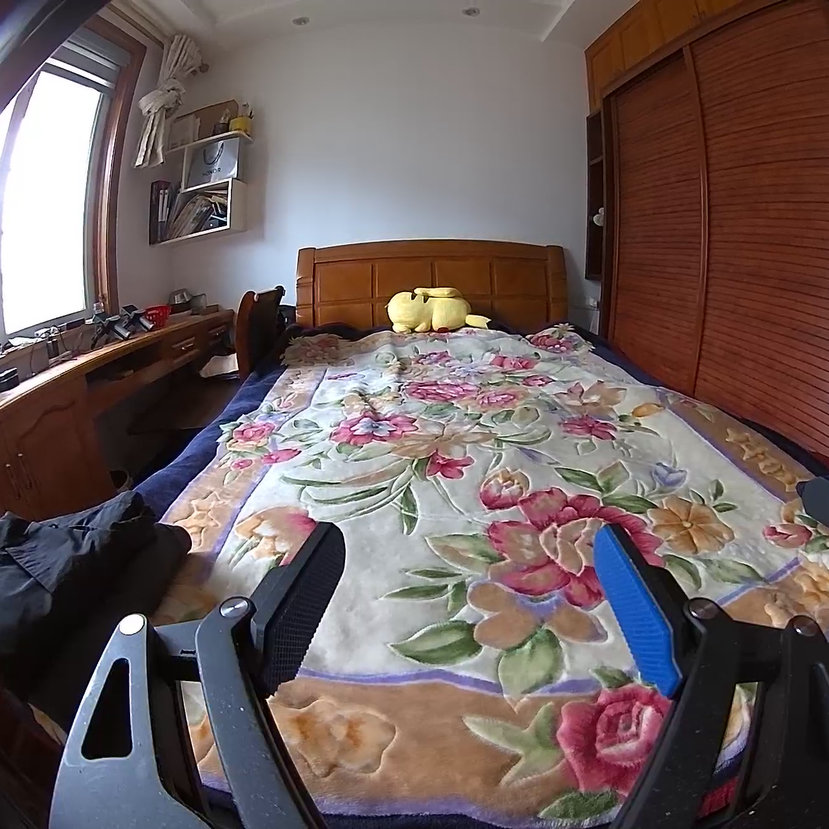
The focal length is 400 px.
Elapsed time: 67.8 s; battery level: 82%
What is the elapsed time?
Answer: 67.8 s
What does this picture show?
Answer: A gripper's two jaws, one with a black pad and one with a blue pad, face a bed in a bedroom with a desk, a window, wall shelves and a wardrobe.
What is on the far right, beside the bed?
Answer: It is a reddish-brown wooden wardrobe with slatted sliding doors.
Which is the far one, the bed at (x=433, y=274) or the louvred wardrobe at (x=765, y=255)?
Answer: Probably the bed.
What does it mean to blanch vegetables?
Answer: Boil briefly, then cool in ice water.
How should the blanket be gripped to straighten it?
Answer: Pinch it firmly near an edge or corner and pull gently so the fabric doesn't bunch up.
